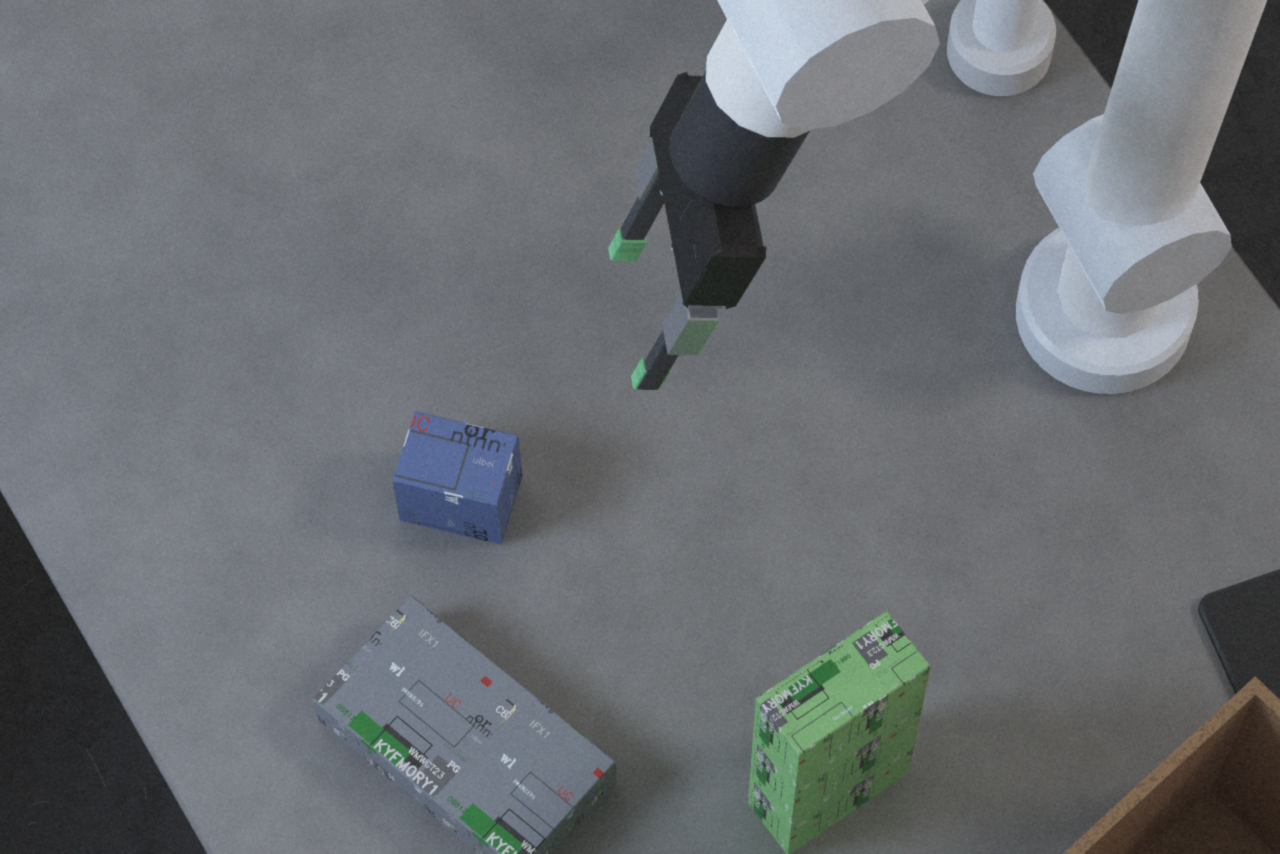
> camera to the box at (x=836, y=732) distance pls
Give it in meters.
1.82 metres.
> Is the spot at (x=475, y=41) more in the foreground than the spot at (x=1238, y=87)? (Y/N)
Y.
> Guess how far the spot at (x=692, y=62) is from the lens. Give it in meters.
2.20 metres.
> Has the spot at (x=1029, y=268) got more than 0.88 metres of space between it and the camera? (Y/N)
Y.
> Checking: how far is the spot at (x=831, y=547) from my camera right now, in meters?
2.05 metres.
> What's the length of the vector from the box at (x=836, y=732) to the spot at (x=1238, y=87), in meters?
1.29 metres.
